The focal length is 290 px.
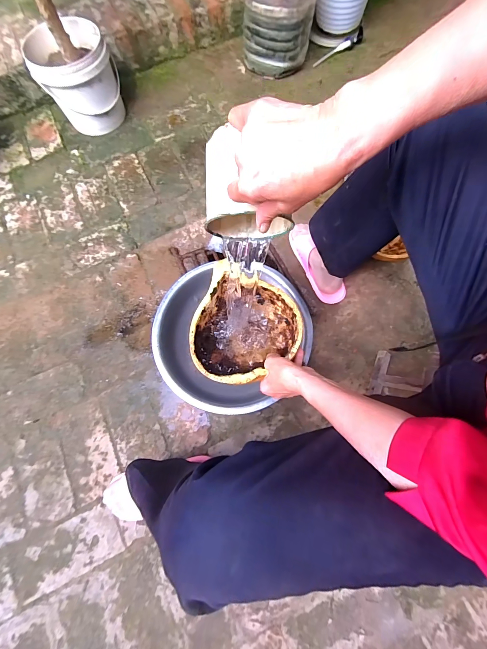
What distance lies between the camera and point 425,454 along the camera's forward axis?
0.878 feet

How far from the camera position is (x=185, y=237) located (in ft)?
2.734

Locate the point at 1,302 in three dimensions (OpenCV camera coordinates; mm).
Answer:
(-660, -60, 781)

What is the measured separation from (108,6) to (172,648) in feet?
5.688

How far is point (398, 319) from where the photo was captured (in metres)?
0.743

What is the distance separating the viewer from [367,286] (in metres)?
0.776

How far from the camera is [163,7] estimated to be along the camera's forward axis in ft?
3.111

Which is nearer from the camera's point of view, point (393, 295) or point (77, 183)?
point (393, 295)

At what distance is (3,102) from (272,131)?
1190 mm

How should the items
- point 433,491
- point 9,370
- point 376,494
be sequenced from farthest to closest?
point 9,370 → point 376,494 → point 433,491

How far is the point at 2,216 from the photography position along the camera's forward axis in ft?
2.805

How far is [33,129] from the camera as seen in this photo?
0.947 metres

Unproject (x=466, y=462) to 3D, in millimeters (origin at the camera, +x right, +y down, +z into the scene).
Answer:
(193, 119, 248)

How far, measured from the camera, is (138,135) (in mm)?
936

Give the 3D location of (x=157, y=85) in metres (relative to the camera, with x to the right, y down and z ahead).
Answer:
(-0.299, -0.836, 1.002)

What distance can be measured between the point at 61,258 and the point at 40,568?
73.3cm

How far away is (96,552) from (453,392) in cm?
72.6

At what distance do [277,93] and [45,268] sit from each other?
37.45 inches

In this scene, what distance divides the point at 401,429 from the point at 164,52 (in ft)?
4.413

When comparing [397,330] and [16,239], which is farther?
[16,239]

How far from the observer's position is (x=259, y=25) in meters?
0.865

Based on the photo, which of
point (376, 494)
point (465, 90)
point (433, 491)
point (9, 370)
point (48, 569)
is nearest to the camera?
point (465, 90)
